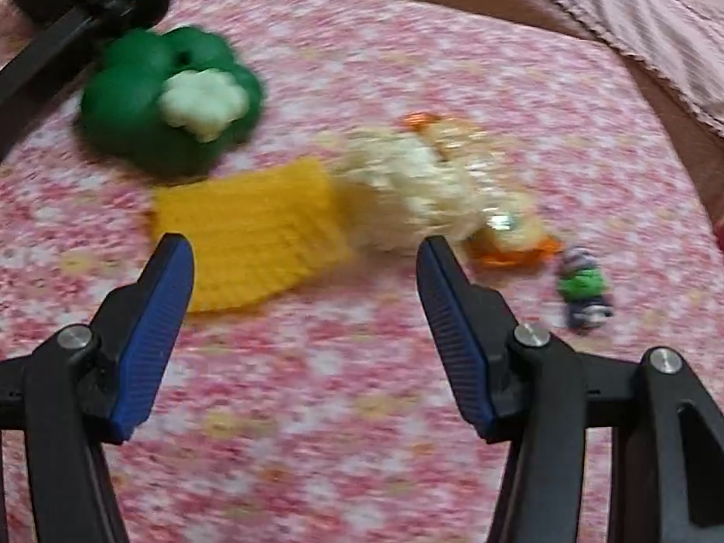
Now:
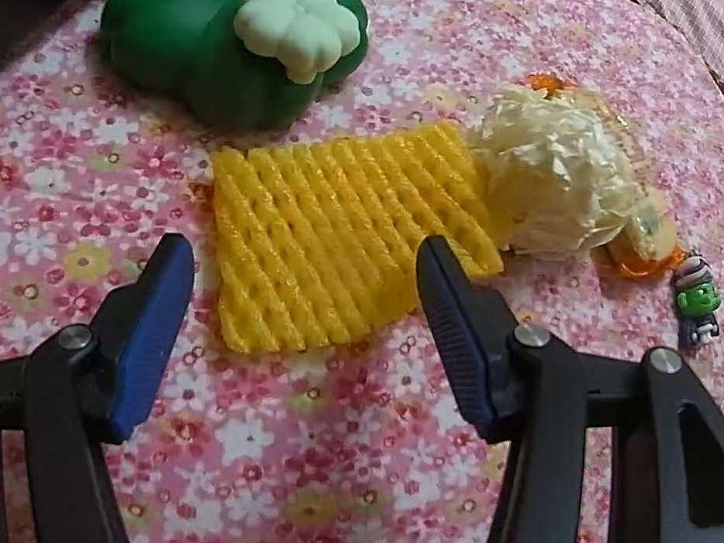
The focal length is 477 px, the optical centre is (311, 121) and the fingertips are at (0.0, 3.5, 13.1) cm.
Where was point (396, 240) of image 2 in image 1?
[274, 242]
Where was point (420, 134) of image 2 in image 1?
[294, 169]
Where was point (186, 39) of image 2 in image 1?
[134, 117]
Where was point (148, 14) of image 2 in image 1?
[109, 101]
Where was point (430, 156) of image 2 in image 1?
[298, 184]
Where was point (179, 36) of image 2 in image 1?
[129, 115]
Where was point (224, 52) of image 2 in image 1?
[157, 124]
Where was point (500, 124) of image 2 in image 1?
[350, 156]
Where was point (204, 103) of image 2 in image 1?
[148, 159]
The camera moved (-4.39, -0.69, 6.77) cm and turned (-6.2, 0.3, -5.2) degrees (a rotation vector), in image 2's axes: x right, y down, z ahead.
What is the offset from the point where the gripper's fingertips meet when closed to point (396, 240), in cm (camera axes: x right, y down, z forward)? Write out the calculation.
Match in image 1: (274, 242)
Lens distortion: small
Without the rotation = (274, 242) rotated by (6.2, -0.3, 5.2) degrees = (264, 185)
Parallax in x = 264 − 396 = -132 px
Pixels from centre = 264 − 311 = -47 px
Depth = (focal length × move right − pixels from centre × move ahead) / parallax = (477 × (-4.39) − (-47) × 6.77) / (-132) = (-2094.03 − (-318.19)) / (-132) = -1775.84 / (-132) = 13.5 cm
Right of the camera = (x − centre x) × depth / focal length = (396 − 311) × 13.5 / 477 = 2.4 cm
Down from the camera = (y − centre y) × depth / focal length = (240 − 121) × 13.5 / 477 = 3.4 cm
Offset = (right, down, depth) − fingertips = (2.4, 3.4, 13.5) − (0.0, 3.5, 13.1) = (2.4, -0.1, 0.4) cm
Between the fingers? maybe
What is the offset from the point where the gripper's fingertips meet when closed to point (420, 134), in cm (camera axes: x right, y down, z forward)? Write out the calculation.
Match in image 1: (294, 169)
Lens distortion: small
Without the rotation = (294, 169) rotated by (6.2, -0.3, 5.2) degrees = (290, 115)
Parallax in x = 290 − 420 = -130 px
Pixels from centre = 290 − 311 = -21 px
Depth = (focal length × move right − pixels from centre × move ahead) / parallax = (477 × (-4.39) − (-21) × 6.77) / (-130) = (-2094.03 − (-142.17)) / (-130) = -1951.86 / (-130) = 15.0 cm
Right of the camera = (x − centre x) × depth / focal length = (420 − 311) × 15.0 / 477 = 3.4 cm
Down from the camera = (y − centre y) × depth / focal length = (134 − 121) × 15.0 / 477 = 0.4 cm
Offset = (right, down, depth) − fingertips = (3.4, 0.4, 15.0) − (0.0, 3.5, 13.1) = (3.4, -3.1, 1.9) cm
Between the fingers? no
